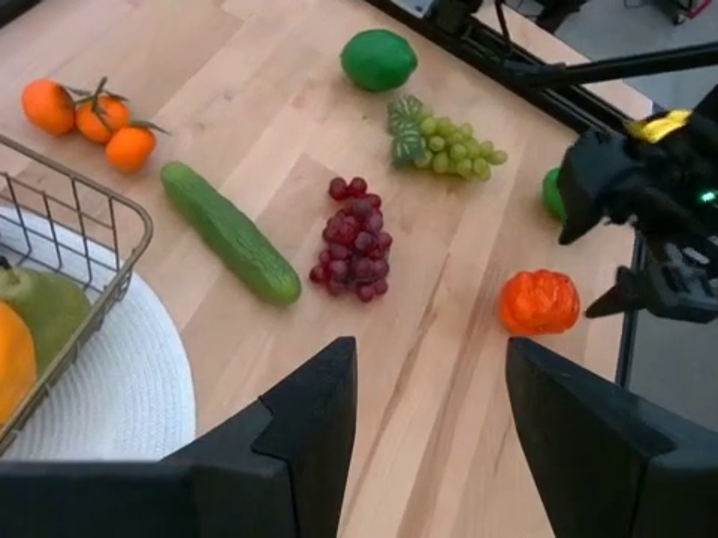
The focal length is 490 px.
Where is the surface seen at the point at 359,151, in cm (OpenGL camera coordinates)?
(0.2, 13.2, -54.6)

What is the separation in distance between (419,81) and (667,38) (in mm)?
2828

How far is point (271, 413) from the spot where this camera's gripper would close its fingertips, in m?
0.049

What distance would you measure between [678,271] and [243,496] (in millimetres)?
349

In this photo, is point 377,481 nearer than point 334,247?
Yes

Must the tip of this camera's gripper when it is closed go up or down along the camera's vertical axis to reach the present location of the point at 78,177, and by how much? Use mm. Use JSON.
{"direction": "up", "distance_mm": 77}

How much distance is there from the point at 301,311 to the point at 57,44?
1.170 feet

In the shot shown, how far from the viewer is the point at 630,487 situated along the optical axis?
0.190ft

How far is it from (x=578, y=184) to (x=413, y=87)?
0.354m

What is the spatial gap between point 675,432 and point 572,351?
1.655ft

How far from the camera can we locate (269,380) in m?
0.415

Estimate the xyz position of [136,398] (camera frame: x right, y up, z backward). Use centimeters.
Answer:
(-16.9, -9.9, -37.7)

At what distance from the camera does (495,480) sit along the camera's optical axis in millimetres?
434

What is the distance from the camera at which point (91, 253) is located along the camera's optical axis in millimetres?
414

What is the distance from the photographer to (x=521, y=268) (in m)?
0.547

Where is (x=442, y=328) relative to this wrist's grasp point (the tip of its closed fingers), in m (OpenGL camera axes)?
(0.067, -0.039, -0.375)

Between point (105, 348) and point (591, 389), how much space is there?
15.36 inches

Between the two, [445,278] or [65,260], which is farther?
[445,278]

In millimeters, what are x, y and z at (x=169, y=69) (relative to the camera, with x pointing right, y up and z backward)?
(-197, 208, -516)

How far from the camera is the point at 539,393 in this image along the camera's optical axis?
8.4 centimetres

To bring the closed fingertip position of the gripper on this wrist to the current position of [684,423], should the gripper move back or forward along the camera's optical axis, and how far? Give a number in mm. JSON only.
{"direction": "back", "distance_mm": 47}

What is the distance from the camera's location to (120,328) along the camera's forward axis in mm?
394

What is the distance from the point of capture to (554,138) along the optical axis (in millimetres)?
660

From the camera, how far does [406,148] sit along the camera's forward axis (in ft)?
1.723

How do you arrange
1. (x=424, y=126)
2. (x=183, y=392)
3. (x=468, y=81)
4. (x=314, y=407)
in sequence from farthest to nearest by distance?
(x=468, y=81)
(x=424, y=126)
(x=183, y=392)
(x=314, y=407)

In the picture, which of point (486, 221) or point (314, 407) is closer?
point (314, 407)

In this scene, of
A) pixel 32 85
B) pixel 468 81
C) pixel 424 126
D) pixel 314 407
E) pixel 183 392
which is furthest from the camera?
pixel 468 81
